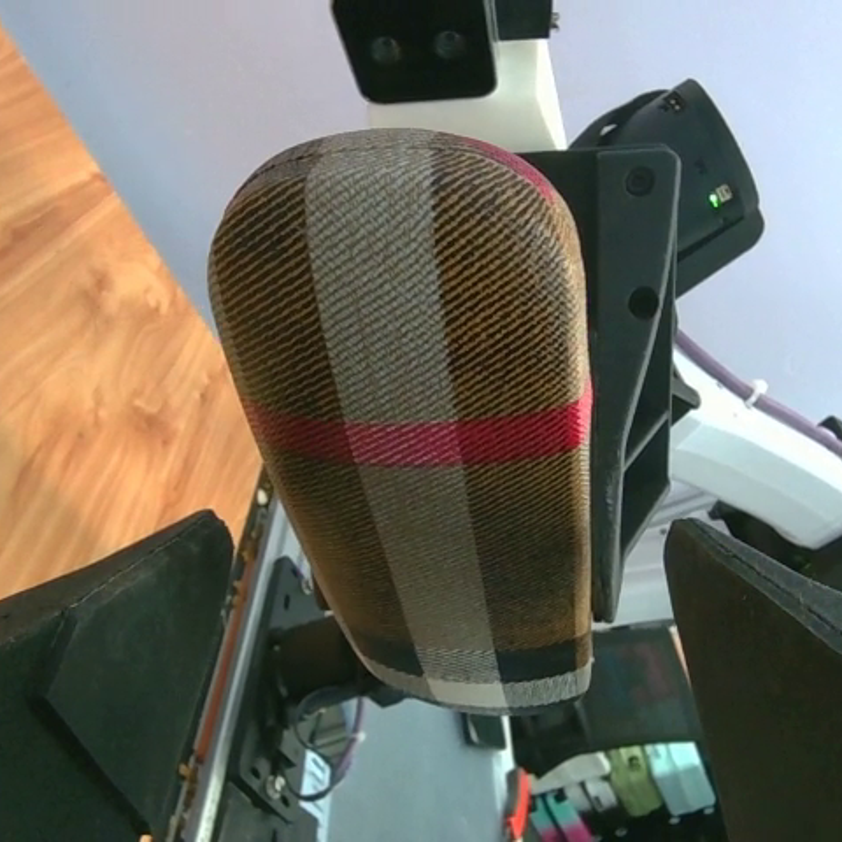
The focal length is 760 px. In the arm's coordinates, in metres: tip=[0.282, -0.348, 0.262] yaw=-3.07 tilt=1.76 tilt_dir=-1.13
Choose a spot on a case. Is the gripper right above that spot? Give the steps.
Case: pixel (421, 421)
Spot straight below the gripper: (358, 560)
Offset right in the image ≈ -0.028 m (measured in the arm's xy plane; from this camera angle, the point appears right of the landing spot)
Offset up in the image ≈ -0.017 m (measured in the arm's xy plane; from this camera angle, the point appears above the landing spot)
Image right, in the arm's axes = (cos(yaw), sin(yaw)) = (cos(-3.07), sin(-3.07)) = (-0.997, -0.072)
Image up, in the arm's axes = (-sin(yaw), cos(yaw)) = (0.072, -0.997)
Move = offset right × image right + offset up × image up = -0.028 × (-0.997, -0.072) + (-0.017) × (0.072, -0.997) = (0.027, 0.019) m
New position = tip + move = (0.282, -0.348) + (0.027, 0.019) = (0.309, -0.329) m
Length of the move = √(0.027² + 0.019²) = 0.033 m
Lined up (within 0.02 m)? 0.033 ≥ 0.02, so no
